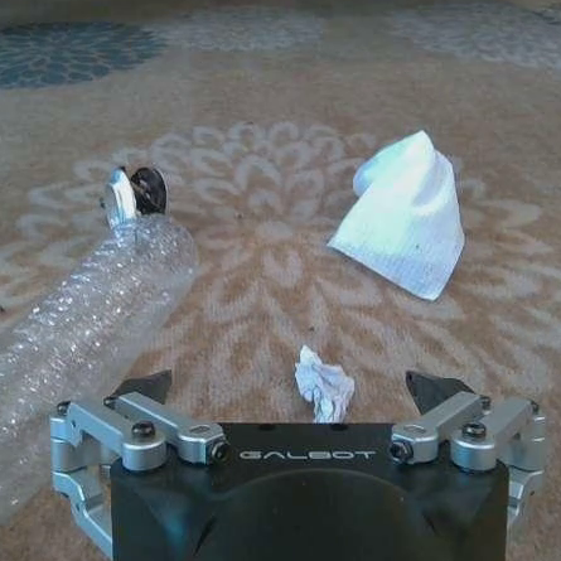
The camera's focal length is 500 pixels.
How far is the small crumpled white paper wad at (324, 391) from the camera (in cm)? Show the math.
True size ≈ 3.5 cm
Opposite edges: (294, 373), (348, 406)
Apparent size = sqrt((348 - 294)^2 + (406 - 373)^2) = 63 px
Distance = focal length * true size / apparent size = 500 * 3.5 / 63 = 27.8 cm
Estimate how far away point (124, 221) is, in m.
0.321
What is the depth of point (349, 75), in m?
0.702
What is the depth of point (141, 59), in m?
0.761
